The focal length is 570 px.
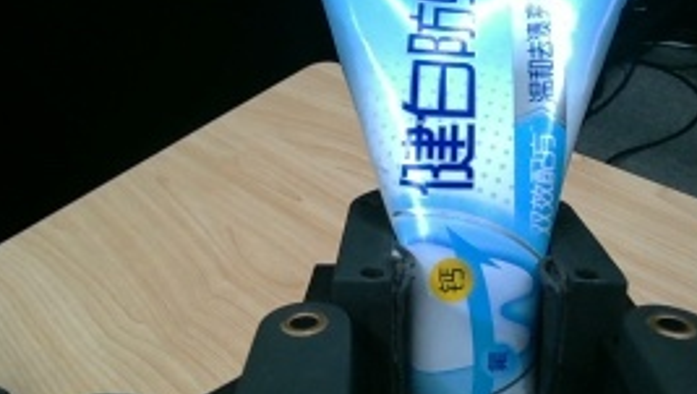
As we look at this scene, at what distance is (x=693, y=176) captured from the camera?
4.127 ft

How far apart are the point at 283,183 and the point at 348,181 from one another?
5.8cm

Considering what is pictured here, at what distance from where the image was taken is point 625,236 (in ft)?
1.235

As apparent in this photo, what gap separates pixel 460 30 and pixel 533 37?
0.011 metres

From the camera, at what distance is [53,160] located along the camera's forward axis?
73.9 cm

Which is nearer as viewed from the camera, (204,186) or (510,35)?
(510,35)

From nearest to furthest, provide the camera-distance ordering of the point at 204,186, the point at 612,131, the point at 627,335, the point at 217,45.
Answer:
1. the point at 627,335
2. the point at 204,186
3. the point at 217,45
4. the point at 612,131

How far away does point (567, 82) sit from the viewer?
8.6 cm

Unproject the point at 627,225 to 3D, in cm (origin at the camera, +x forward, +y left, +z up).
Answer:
(38.4, -19.9, -2.0)

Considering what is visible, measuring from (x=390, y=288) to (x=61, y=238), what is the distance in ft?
1.601

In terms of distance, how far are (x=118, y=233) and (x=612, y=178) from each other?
40.1 centimetres

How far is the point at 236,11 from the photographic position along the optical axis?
0.803 meters

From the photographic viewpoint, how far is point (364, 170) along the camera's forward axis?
48.8 centimetres

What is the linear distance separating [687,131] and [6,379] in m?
1.498

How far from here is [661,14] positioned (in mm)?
1643

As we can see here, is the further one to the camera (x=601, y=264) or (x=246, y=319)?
(x=246, y=319)

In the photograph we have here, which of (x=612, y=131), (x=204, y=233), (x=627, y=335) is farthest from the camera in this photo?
(x=612, y=131)

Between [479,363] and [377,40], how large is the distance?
0.170ft

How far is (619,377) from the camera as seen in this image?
69 millimetres

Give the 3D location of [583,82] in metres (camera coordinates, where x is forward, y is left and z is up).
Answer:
(0.086, -0.037, 0.018)

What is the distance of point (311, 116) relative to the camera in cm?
57.1

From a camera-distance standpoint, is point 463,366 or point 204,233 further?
point 204,233

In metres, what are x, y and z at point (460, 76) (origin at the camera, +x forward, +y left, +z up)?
(0.086, -0.017, 0.018)
